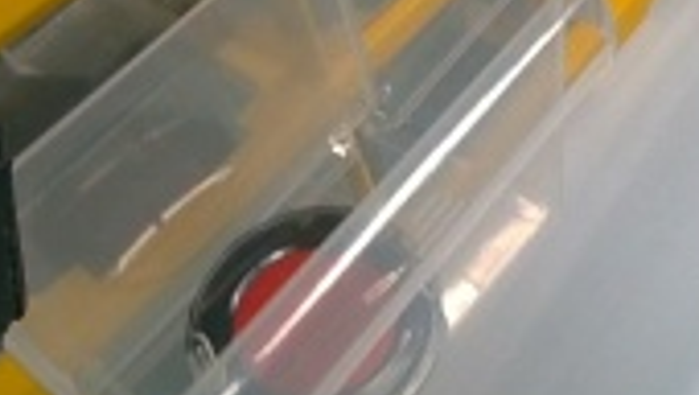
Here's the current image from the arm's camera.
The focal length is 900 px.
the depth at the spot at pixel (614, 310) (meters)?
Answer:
0.344 m
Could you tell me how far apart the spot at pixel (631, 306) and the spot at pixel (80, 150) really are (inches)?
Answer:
9.1 in
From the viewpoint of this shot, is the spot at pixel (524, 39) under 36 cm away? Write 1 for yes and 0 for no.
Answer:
1
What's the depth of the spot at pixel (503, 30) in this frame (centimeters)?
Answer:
18.9 cm
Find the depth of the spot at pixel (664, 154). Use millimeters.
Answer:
379 mm
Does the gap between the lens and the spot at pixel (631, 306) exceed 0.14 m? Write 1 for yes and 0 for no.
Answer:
1
